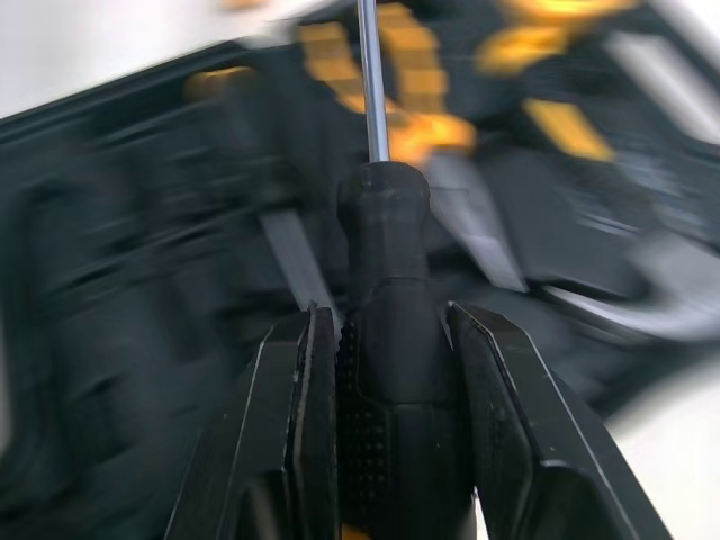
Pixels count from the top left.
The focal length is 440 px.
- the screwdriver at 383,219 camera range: 3.8 inches
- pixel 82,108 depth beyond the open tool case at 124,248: 1.1 inches
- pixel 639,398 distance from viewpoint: 5.7 inches
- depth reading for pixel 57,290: 6.8 inches
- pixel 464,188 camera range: 6.7 inches
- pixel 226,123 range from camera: 7.6 inches
